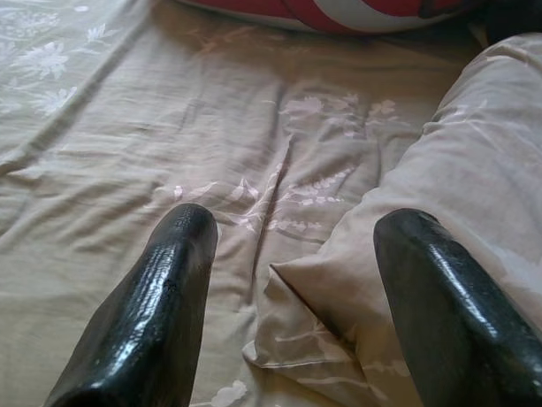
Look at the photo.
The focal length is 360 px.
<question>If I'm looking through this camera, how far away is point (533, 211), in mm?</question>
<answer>310 mm</answer>
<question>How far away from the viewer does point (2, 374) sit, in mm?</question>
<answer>296 mm</answer>
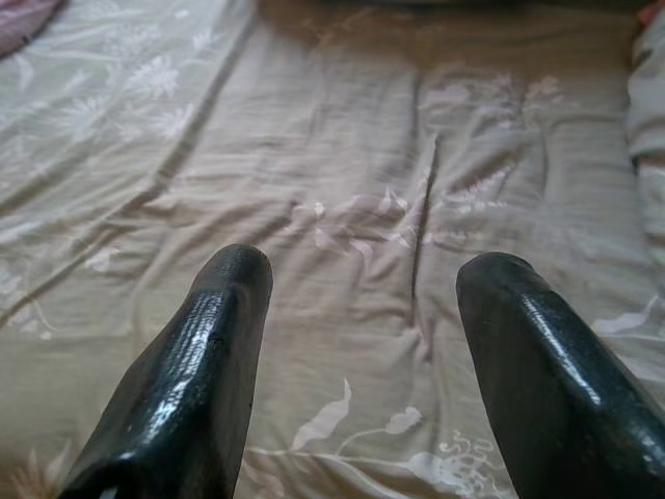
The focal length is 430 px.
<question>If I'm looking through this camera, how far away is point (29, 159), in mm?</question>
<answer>515 mm</answer>
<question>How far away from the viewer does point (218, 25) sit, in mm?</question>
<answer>648 mm</answer>
